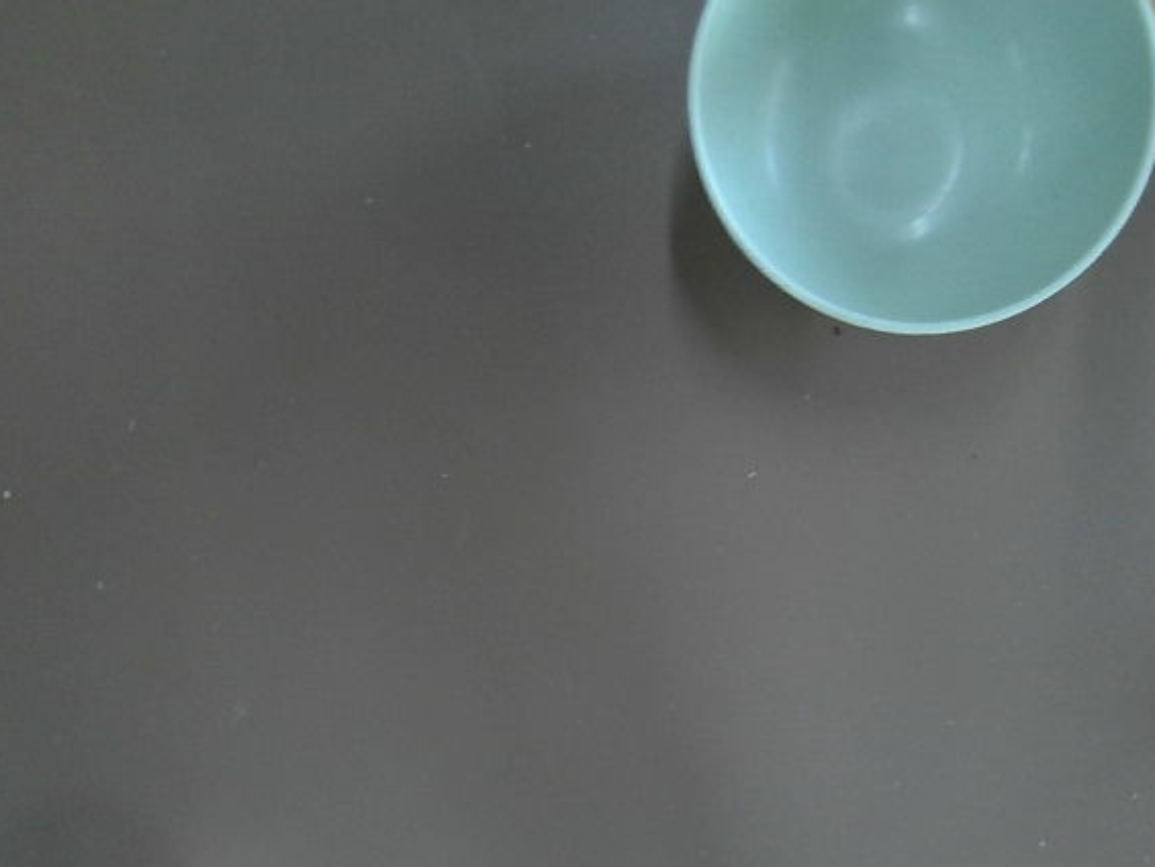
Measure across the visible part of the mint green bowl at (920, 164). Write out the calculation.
True size: about 12.7 cm
Edges: (698, 166), (1151, 166)
Size in the image = 1151 - 698 = 453 px
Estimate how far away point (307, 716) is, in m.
0.350
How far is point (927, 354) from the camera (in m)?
0.328
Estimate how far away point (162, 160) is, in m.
0.331
